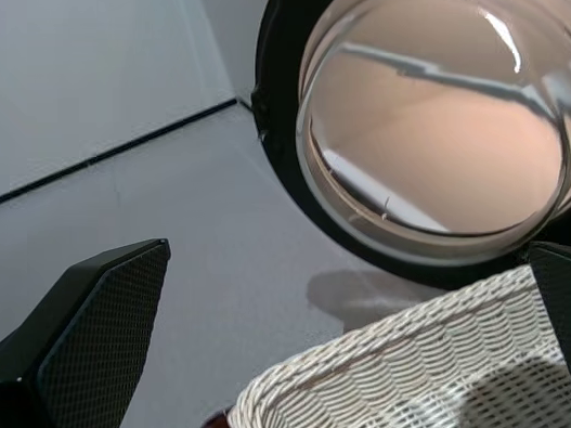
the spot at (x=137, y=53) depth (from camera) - 1.56 metres
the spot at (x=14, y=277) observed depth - 1.17 metres
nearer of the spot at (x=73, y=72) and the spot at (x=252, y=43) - the spot at (x=252, y=43)
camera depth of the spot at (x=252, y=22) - 1.11 metres
